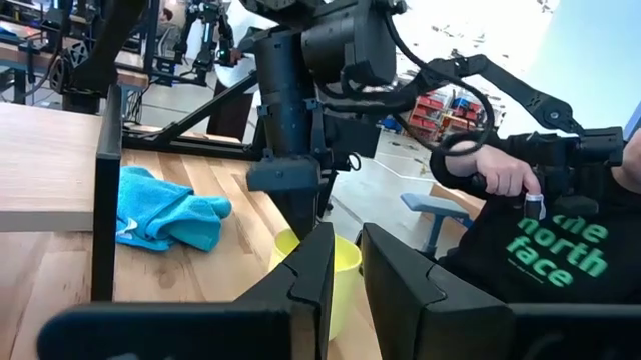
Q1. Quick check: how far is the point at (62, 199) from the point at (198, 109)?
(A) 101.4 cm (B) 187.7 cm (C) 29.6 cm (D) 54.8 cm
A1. (D)

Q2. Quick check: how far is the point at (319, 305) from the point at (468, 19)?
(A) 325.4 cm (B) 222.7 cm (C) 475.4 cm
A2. (C)

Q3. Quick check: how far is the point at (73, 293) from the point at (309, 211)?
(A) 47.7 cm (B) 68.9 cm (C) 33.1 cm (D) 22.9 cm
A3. (D)

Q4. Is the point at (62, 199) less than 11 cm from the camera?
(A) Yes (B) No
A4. (B)

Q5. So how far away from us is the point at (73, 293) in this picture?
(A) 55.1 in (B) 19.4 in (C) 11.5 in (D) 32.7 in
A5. (C)

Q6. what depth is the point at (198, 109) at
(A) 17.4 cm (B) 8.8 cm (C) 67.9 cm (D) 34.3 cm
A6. (C)

